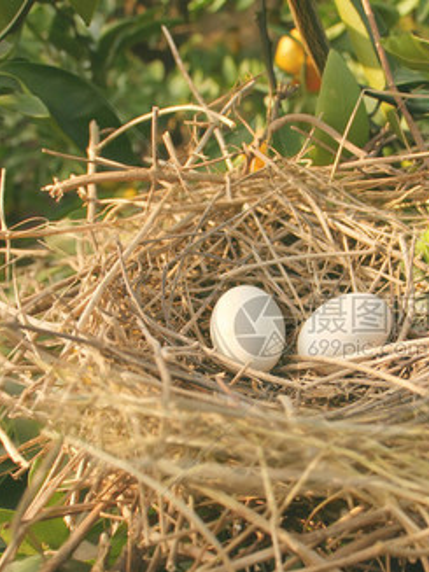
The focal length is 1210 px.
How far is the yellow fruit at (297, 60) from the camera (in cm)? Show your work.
Edge pixels: (282, 35), (313, 93)
Real size ≈ 3.0 cm
Size in pixels = √((313 - 282)² + (93 - 35)²) = 66 px
Depth = focal length × real size / size in pixels = 1210 × 3.0 / 66 = 55.0 cm
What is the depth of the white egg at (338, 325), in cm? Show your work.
Edge pixels: (297, 334), (392, 319)
Real size ≈ 3.3 cm
Size in pixels = √((392 - 297)² + (334 - 319)²) = 96 px
Depth = focal length × real size / size in pixels = 1210 × 3.3 / 96 = 41.6 cm
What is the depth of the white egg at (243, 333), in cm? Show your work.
Edge pixels: (249, 284), (250, 369)
Real size ≈ 2.9 cm
Size in pixels = √((250 - 249)² + (369 - 284)²) = 85 px
Depth = focal length × real size / size in pixels = 1210 × 2.9 / 85 = 41.3 cm
